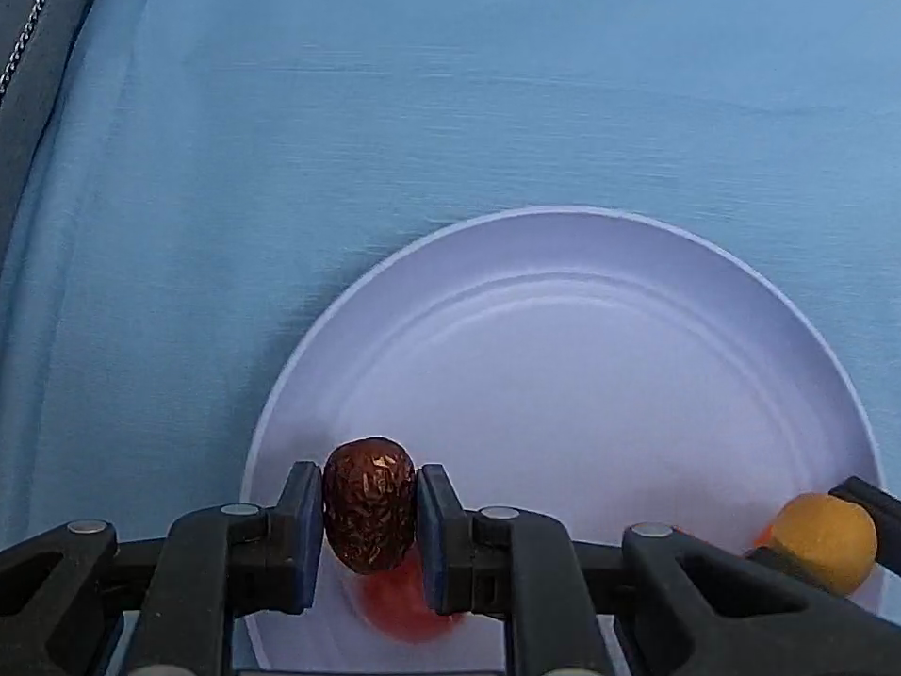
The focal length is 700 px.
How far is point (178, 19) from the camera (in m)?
0.291
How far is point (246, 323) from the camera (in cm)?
22.6
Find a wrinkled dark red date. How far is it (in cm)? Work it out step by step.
Pixel: (368, 478)
Edges: (368, 438), (368, 573)
Size in pixels = 573 − 438 = 135 px
Physical size ≈ 2.9 cm
Distance = focal length × physical size / size in pixels = 700 × 2.9 / 135 = 15.0 cm
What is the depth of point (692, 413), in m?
0.207
